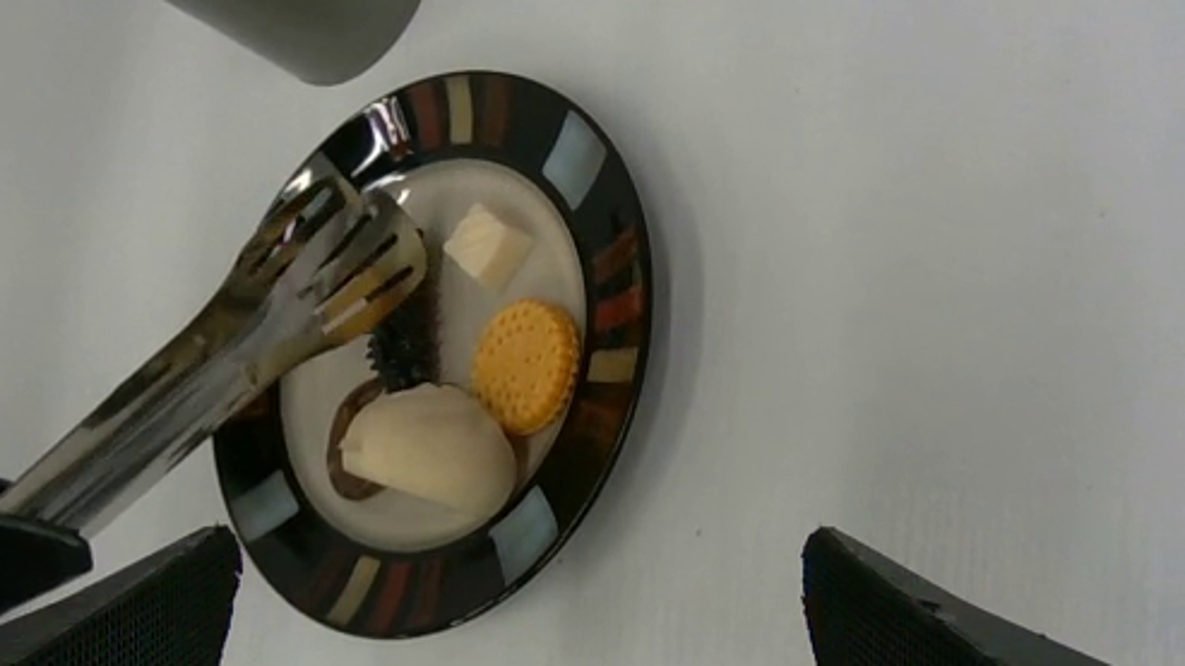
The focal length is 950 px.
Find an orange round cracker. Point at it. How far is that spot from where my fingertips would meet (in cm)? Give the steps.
Where the fingertips would meet: at (512, 537), depth ~ 14.9 cm
Orange round cracker: at (527, 347), depth ~ 33.3 cm
Ahead = object depth - fingertip depth = 33.3 - 14.9 = 18.4 cm
Right of the fingertips ~ 0.1 cm
Down from the fingertips ~ -4.2 cm
Straight-line distance = sqrt(ahead**2 + right**2 + down**2) = sqrt(18.4**2 + 0.1**2 + (-4.2)**2) = 18.9 cm
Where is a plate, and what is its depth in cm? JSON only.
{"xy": [388, 563], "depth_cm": 36.0}
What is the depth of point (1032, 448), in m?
0.255
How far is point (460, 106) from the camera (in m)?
0.376
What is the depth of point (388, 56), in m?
0.443
